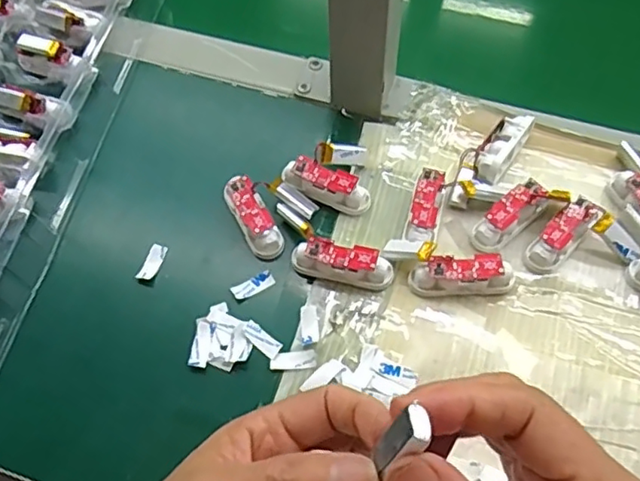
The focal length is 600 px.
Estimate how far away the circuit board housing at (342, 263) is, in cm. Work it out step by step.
Edges: (292, 252), (394, 274)
Physical size ≈ 6.5 cm
Size in pixels = √((394 − 292)² + (274 − 252)²) = 104 px
Depth = focal length × physical size ÷ size in pixels = 600 × 6.5 ÷ 104 = 37.5 cm
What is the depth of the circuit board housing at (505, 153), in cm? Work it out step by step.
Edges: (527, 115), (485, 183)
Physical size ≈ 5.4 cm
Size in pixels = √((527 − 485)² + (183 − 115)²) = 80 px
Depth = focal length × physical size ÷ size in pixels = 600 × 5.4 ÷ 80 = 40.5 cm
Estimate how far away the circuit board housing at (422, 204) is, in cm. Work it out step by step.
Edges: (435, 169), (417, 241)
Physical size ≈ 4.8 cm
Size in pixels = √((435 − 417)² + (241 − 169)²) = 74 px
Depth = focal length × physical size ÷ size in pixels = 600 × 4.8 ÷ 74 = 38.9 cm
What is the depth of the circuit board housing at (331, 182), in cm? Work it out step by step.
Edges: (285, 166), (370, 204)
Physical size ≈ 6.2 cm
Size in pixels = √((370 − 285)² + (204 − 166)²) = 93 px
Depth = focal length × physical size ÷ size in pixels = 600 × 6.2 ÷ 93 = 40.0 cm
